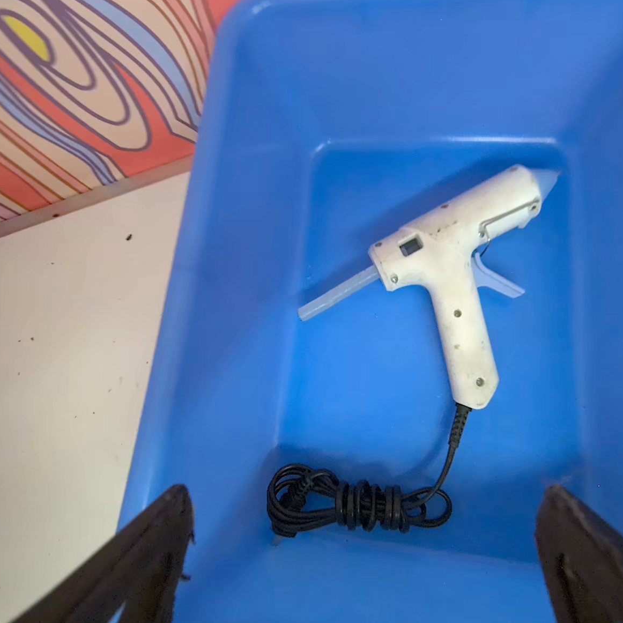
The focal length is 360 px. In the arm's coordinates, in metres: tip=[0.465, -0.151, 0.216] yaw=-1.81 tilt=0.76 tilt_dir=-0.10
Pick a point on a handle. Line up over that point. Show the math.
Handle: pixel (452, 288)
Where the gripper would land: (395, 443)
Offset right in the picture ≈ 0.047 m
Offset up in the picture ≈ 0.109 m
Picture right, in the arm's axes = (cos(yaw), sin(yaw)) = (cos(-1.81), sin(-1.81)) = (-0.237, -0.972)
Picture up, in the arm's axes = (-sin(yaw), cos(yaw)) = (0.972, -0.237)
Move = offset right × picture right + offset up × picture up = 0.047 × (-0.237, -0.972) + 0.109 × (0.972, -0.237) = (0.095, -0.072) m
New position = tip + move = (0.465, -0.151) + (0.095, -0.072) = (0.560, -0.223) m
Distance to move = √(0.095² + (-0.072)²) = 0.119 m
Lined up before moving (within 0.02 m)? 0.119 ≥ 0.02, so no
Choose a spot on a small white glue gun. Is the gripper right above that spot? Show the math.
Small white glue gun: pixel (423, 255)
Where the gripper would land: (395, 443)
Offset right in the picture ≈ 0.026 m
Offset up in the picture ≈ 0.134 m
Picture right, in the arm's axes = (cos(yaw), sin(yaw)) = (cos(-1.81), sin(-1.81)) = (-0.237, -0.972)
Picture up, in the arm's axes = (-sin(yaw), cos(yaw)) = (0.972, -0.237)
Move = offset right × picture right + offset up × picture up = 0.026 × (-0.237, -0.972) + 0.134 × (0.972, -0.237) = (0.124, -0.057) m
New position = tip + move = (0.465, -0.151) + (0.124, -0.057) = (0.589, -0.208) m
Distance to move = √(0.124² + (-0.057)²) = 0.136 m
Lined up (within 0.02 m)? 0.136 ≥ 0.02, so no
